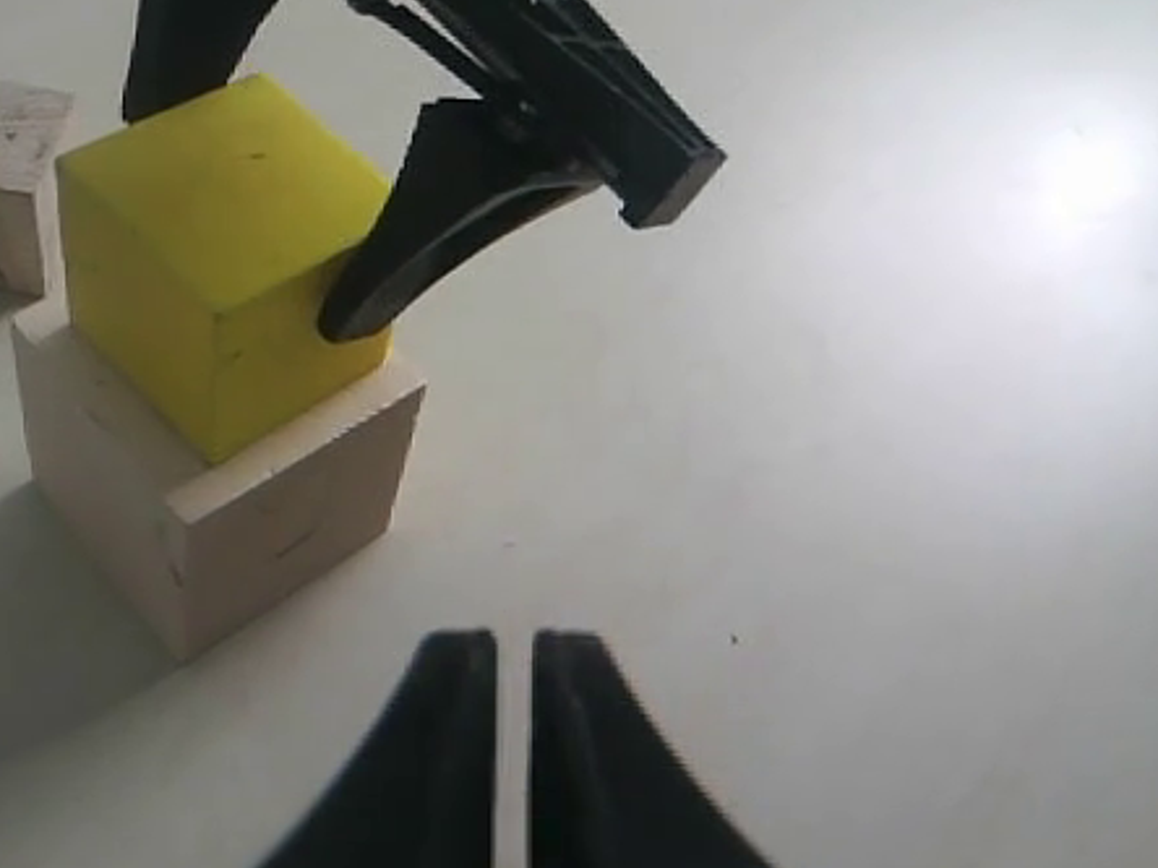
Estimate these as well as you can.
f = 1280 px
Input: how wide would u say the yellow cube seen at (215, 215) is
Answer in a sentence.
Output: The span of the yellow cube seen at (215, 215) from edge to edge is 86 mm.
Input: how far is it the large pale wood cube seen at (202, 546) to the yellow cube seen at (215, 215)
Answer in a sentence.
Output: The yellow cube seen at (215, 215) lies at a distance from the large pale wood cube seen at (202, 546) of about 86 mm.
